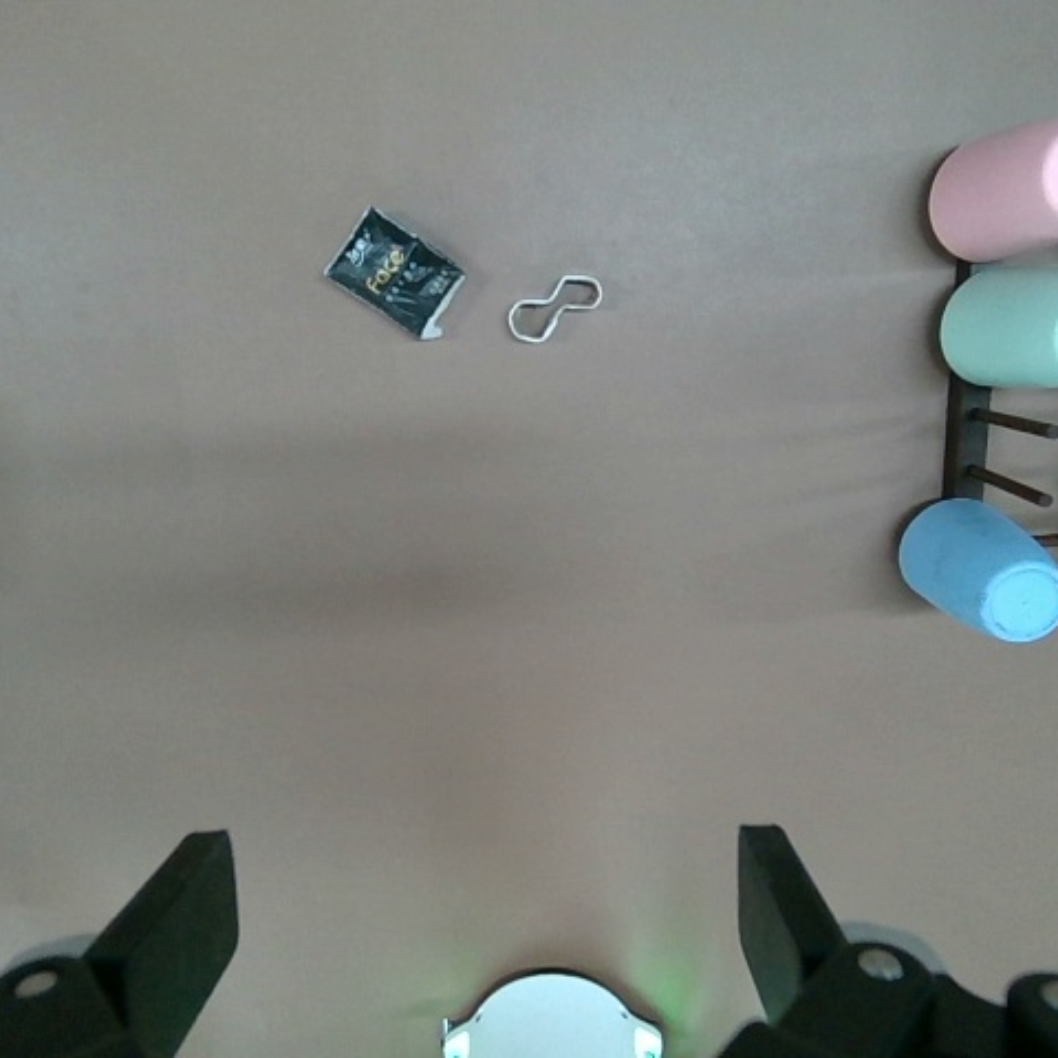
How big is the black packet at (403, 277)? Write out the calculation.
Actual span ~ 7.7 cm
Edges: (348, 240), (447, 306)
Apparent span = sqrt((447 - 348)**2 + (306 - 240)**2) = 119 px
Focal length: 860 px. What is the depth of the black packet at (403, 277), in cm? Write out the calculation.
Distance from the camera = focal length * actual span / apparent span = 860 * 7.7 / 119 = 55.6 cm
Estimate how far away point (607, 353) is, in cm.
59.3
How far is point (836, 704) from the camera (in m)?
0.660
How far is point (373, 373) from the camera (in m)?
0.598
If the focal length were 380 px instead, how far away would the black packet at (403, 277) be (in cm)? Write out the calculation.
Distance from the camera = focal length * actual span / apparent span = 380 * 7.7 / 119 = 24.6 cm
